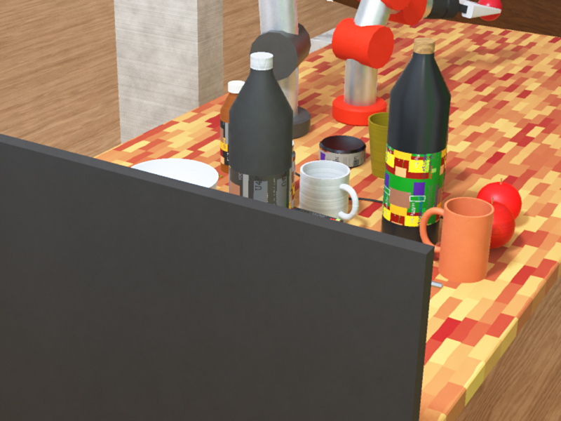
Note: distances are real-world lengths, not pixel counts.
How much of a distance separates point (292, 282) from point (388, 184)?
522mm

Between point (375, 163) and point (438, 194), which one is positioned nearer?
point (438, 194)

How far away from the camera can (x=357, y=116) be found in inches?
79.81

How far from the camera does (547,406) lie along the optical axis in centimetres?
260.4

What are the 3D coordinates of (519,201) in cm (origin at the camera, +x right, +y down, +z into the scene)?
(37.4, -1.5, 160.9)

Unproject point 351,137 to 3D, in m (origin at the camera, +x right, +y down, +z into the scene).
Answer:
(0.130, -0.133, 1.880)

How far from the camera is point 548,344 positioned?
2875mm

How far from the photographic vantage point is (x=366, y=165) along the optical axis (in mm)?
1851

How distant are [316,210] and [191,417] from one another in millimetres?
500

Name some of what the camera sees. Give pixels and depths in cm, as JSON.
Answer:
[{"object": "mug", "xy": [327, 190], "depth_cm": 158.4}, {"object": "bottle", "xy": [416, 146], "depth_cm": 147.8}]

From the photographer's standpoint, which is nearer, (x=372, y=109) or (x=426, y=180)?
(x=426, y=180)

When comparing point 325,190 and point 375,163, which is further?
point 375,163

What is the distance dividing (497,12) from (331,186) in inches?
35.70

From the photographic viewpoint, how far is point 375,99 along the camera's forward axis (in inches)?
81.17

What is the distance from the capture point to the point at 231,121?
4.566 feet

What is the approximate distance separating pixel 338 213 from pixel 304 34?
0.483 m

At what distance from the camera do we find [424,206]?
152.0cm

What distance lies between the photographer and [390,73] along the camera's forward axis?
236.8cm
